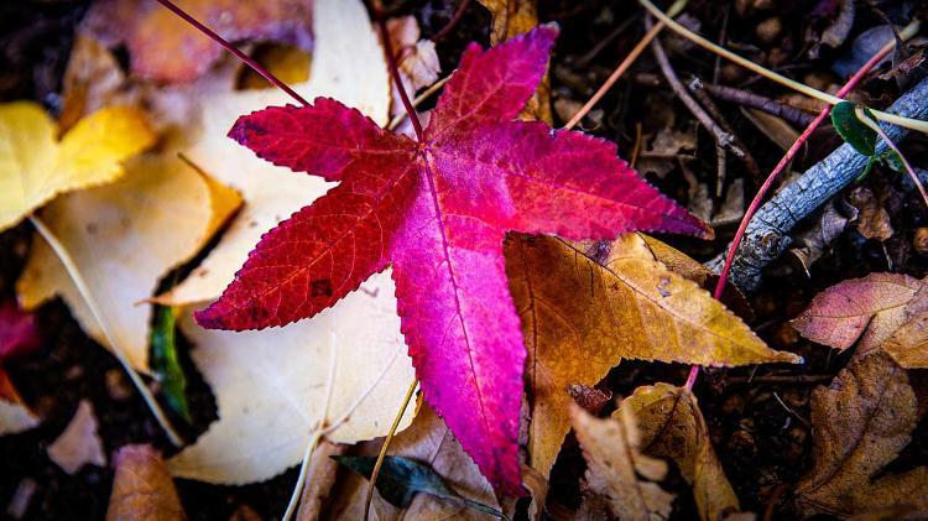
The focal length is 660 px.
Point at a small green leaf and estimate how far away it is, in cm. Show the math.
Pixel: (408, 482)
Opposite edges: (332, 456), (506, 517)
Size in pixels = sqrt((506 - 332)**2 + (517 - 456)**2) = 184 px
Real size ~ 4.8 cm
Depth = focal length * real size / size in pixels = 660 * 4.8 / 184 = 17.2 cm
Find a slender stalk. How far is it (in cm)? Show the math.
Pixel: (780, 167)
Opposite edges: (687, 386), (913, 22)
Size in pixels = sqrt((913 - 687)**2 + (386 - 22)**2) = 428 px
Real size ~ 9.7 cm
Depth = focal length * real size / size in pixels = 660 * 9.7 / 428 = 15.0 cm
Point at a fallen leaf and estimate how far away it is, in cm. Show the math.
Pixel: (441, 228)
Opposite edges: (199, 313), (626, 165)
Size in pixels = sqrt((626 - 199)**2 + (313 - 165)**2) = 452 px
Real size ~ 9.3 cm
Depth = focal length * real size / size in pixels = 660 * 9.3 / 452 = 13.6 cm
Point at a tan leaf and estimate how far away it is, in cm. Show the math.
Pixel: (610, 323)
Opposite edges: (524, 328), (798, 358)
Size in pixels = sqrt((798 - 524)**2 + (358 - 328)**2) = 276 px
Real size ~ 6.3 cm
Depth = focal length * real size / size in pixels = 660 * 6.3 / 276 = 15.1 cm
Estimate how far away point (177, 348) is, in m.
0.210
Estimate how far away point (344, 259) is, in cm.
13.9
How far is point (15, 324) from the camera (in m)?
0.227
